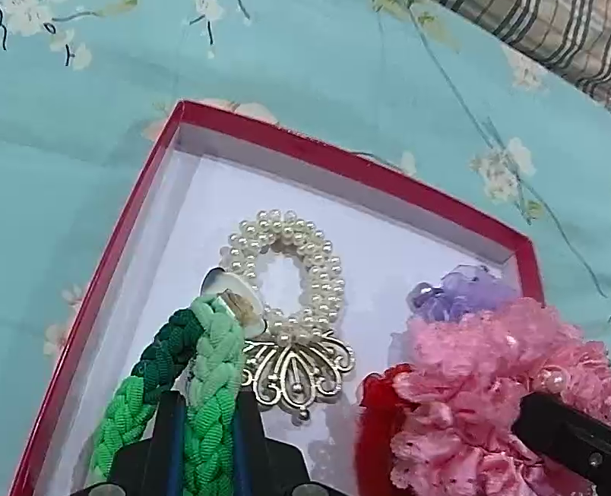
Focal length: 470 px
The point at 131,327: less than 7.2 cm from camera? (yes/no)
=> no
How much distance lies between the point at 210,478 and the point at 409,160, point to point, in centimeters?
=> 22.4 cm
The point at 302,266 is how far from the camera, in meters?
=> 0.212 m
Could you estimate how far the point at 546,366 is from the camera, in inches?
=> 6.1 in
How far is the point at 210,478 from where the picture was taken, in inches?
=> 3.7 in
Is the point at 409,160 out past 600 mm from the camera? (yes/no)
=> no
